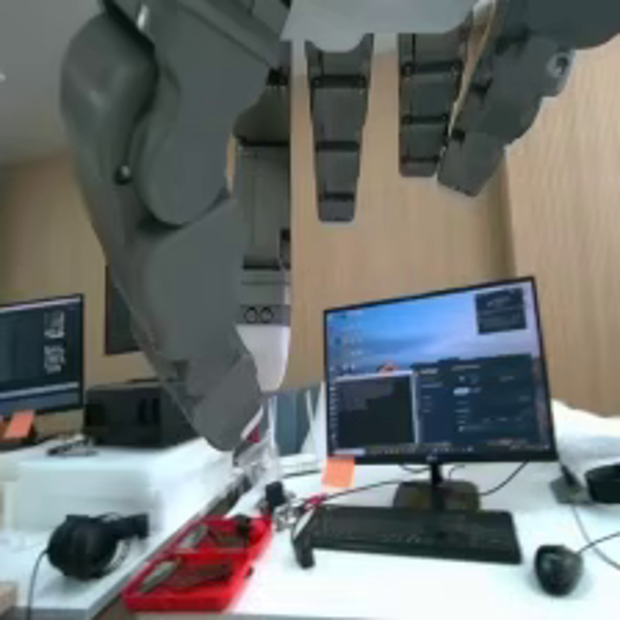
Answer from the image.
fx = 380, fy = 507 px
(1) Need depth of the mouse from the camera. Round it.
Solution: Approx. 0.60 m.
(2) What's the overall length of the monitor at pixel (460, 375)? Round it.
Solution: Approx. 0.53 m.
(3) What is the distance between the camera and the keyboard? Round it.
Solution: Approx. 0.74 m.
